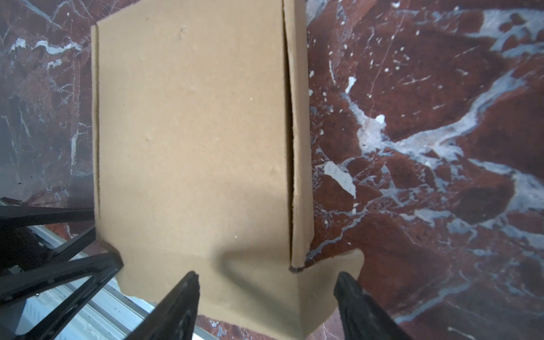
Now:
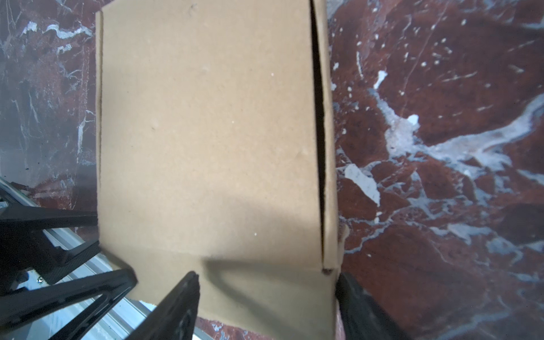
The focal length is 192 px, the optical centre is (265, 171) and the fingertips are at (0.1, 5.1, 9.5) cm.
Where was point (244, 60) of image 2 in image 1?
[228, 84]
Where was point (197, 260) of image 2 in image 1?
[188, 258]
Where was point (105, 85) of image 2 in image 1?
[102, 97]
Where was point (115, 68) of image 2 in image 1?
[111, 81]
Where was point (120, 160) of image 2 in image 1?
[115, 168]
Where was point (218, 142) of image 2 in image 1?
[205, 156]
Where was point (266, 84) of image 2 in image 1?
[246, 107]
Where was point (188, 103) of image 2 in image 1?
[179, 119]
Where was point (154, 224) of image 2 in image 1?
[150, 227]
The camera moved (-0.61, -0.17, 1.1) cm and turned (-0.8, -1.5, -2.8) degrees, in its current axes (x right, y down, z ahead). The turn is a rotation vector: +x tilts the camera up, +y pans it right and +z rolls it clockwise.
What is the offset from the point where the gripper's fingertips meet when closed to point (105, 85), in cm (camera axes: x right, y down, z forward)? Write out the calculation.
In image 1: (102, 97)
Lens distortion: small
With the camera's turn undone = (102, 97) rotated by (0.8, 1.5, 2.8) degrees = (113, 88)
Shift in x = 113 - 105 = 8 px, too small to triangulate
Depth by eye ≈ 13.2 cm
Right of the camera ≈ -11.0 cm
Down from the camera ≈ -5.5 cm
Offset = (right, down, depth) - fingertips = (-11.0, -5.5, 13.2) - (0.1, 5.1, 9.5) = (-11.1, -10.6, 3.7) cm
If I closed now, would that point be between the fingertips? no
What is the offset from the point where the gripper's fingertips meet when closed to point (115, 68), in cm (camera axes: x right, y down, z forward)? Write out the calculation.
In image 1: (111, 81)
Lens distortion: small
With the camera's turn undone = (111, 81) rotated by (0.8, 1.5, 2.8) degrees = (123, 72)
Shift in x = 123 - 115 = 8 px, too small to triangulate
Depth by eye ≈ 12.9 cm
Right of the camera ≈ -10.1 cm
Down from the camera ≈ -6.5 cm
Offset = (right, down, depth) - fingertips = (-10.1, -6.5, 12.9) - (0.1, 5.1, 9.5) = (-10.2, -11.6, 3.4) cm
If I closed now, would that point be between the fingertips? no
